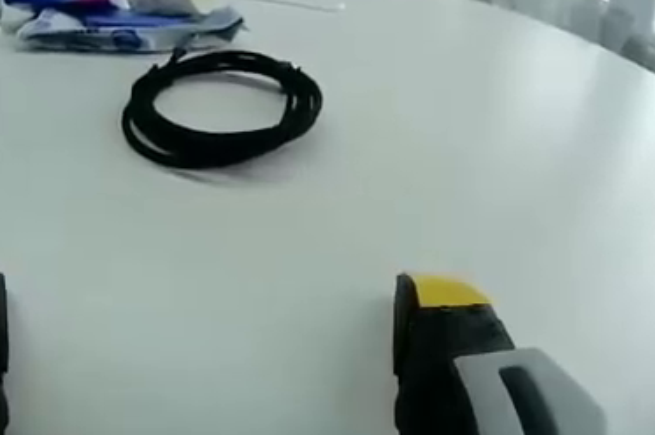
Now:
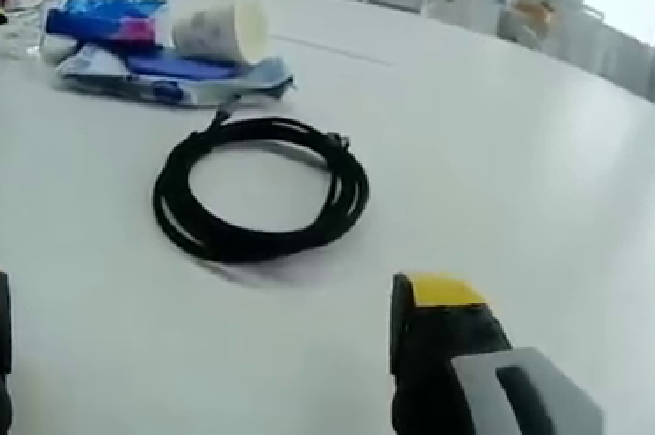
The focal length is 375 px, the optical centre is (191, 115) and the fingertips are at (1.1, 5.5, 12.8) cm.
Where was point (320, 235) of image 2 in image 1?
[282, 136]
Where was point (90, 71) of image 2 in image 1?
[51, 29]
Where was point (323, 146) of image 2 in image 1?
[278, 71]
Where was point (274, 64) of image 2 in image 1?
[224, 11]
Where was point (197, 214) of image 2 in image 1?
[164, 128]
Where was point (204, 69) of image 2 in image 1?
[158, 20]
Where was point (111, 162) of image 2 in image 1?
[79, 102]
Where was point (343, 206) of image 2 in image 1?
[300, 112]
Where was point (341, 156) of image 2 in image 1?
[295, 78]
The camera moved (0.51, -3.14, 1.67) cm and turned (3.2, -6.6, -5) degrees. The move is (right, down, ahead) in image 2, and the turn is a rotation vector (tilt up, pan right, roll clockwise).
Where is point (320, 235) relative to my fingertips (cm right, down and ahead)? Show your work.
In image 1: (282, 136)
Lens distortion: too large to triangulate
Depth ≈ 15.8 cm
Right of the camera ≈ 5.9 cm
Down from the camera ≈ 5.5 cm
From the fingertips = (right, down, depth) − fingertips = (5.9, 5.5, 15.8) − (1.1, 5.5, 12.8) = (4.8, 0.0, 3.0) cm
Is that point where the fingertips would close? no
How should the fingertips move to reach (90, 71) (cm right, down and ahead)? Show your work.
In image 1: (51, 29)
Lens distortion: too large to triangulate
Depth ≈ 34.4 cm
Right of the camera ≈ -9.6 cm
Down from the camera ≈ -4.2 cm
From the fingertips = (right, down, depth) − fingertips = (-9.6, -4.2, 34.4) − (1.1, 5.5, 12.8) = (-10.7, -9.7, 21.6) cm
Is that point where the fingertips would close? no
